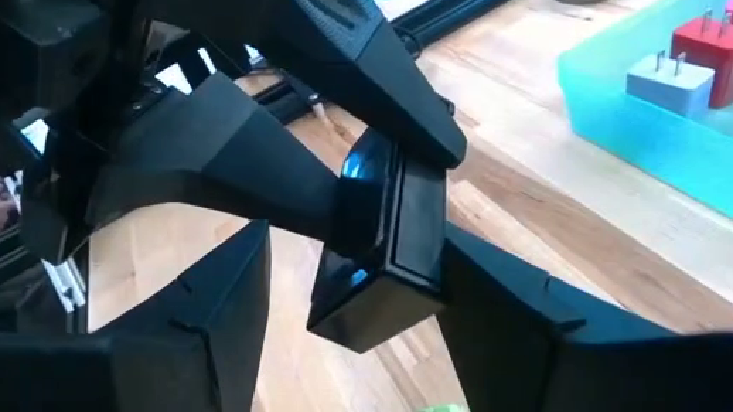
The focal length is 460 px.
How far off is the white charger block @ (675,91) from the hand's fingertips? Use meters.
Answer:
0.330
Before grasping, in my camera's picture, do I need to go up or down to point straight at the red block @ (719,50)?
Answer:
up
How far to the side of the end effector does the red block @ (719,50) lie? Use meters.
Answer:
0.287 to the right
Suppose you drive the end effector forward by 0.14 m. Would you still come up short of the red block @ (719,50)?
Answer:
Yes
